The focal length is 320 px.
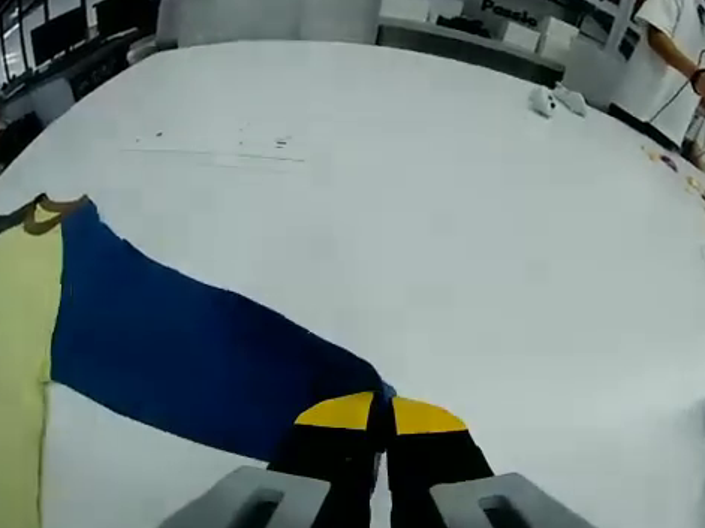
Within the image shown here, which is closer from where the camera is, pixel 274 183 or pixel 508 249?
pixel 508 249

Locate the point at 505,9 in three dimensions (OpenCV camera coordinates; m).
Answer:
(1.107, -1.910, 1.580)

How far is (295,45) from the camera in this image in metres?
0.67

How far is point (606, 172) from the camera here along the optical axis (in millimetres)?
406

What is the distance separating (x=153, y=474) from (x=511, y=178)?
0.45 m

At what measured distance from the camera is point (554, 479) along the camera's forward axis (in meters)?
0.14

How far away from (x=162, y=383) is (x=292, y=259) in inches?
5.44

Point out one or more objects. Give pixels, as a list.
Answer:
- collar [56, 204]

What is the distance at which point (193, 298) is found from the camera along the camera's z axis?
0.703 feet

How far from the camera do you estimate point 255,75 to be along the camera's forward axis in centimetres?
51.3

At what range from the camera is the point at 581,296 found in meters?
0.24

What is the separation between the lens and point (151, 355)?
182mm

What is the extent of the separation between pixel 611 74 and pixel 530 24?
834 millimetres

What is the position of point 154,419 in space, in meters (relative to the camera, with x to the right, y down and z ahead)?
(-0.130, 0.101, 0.157)

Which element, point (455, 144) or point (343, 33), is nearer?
point (455, 144)

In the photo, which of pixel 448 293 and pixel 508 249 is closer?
pixel 448 293

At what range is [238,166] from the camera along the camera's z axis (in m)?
0.32

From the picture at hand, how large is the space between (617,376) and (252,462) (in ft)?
0.95
